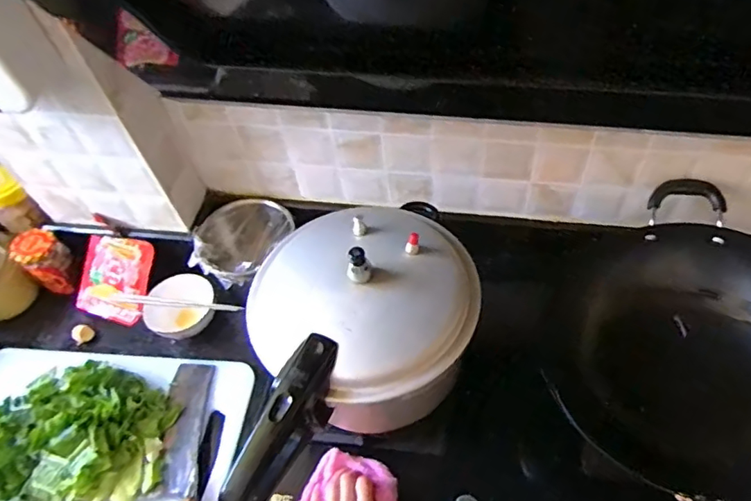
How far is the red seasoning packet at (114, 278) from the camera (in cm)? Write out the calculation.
Opposite edges: (130, 238), (111, 322)
Real size: about 14.1 cm
Size in pixels = sqrt((130 - 111)^2 + (322 - 238)^2) = 86 px
Focal length: about 530 px
Depth = focal length * real size / size in pixels = 530 * 14.1 / 86 = 86.9 cm
